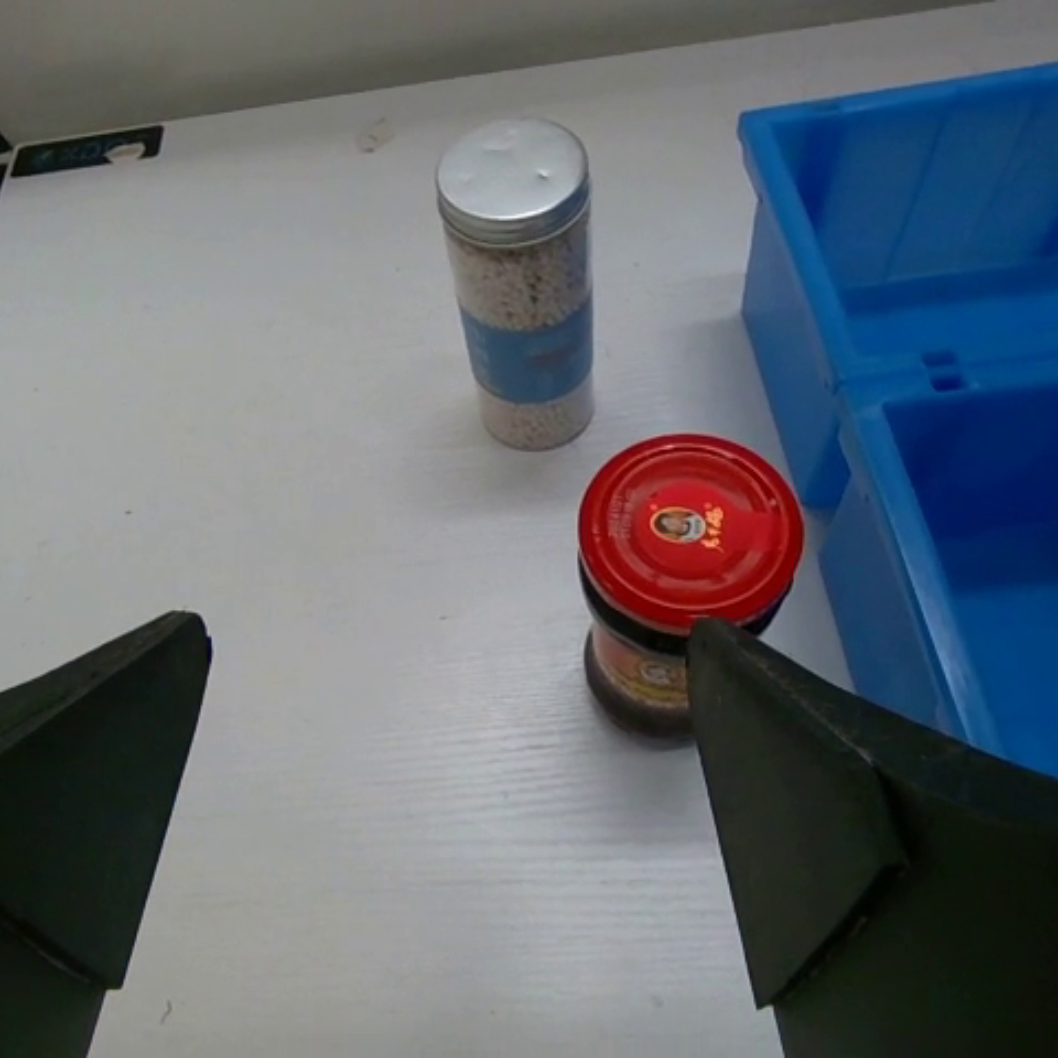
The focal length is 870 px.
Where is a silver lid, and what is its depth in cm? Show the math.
Location: (512, 186)
Endpoints: (437, 188), (586, 176)
Size in pixels = √((586 - 437)² + (188 - 176)²) = 149 px
Real size ≈ 5.5 cm
Depth = focal length · real size / size in pixels = 870 · 5.5 / 149 = 32.1 cm
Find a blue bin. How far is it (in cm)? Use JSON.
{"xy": [953, 230], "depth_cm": 42.5}
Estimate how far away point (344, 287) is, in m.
0.508
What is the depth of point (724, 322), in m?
0.459
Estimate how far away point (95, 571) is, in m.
0.437
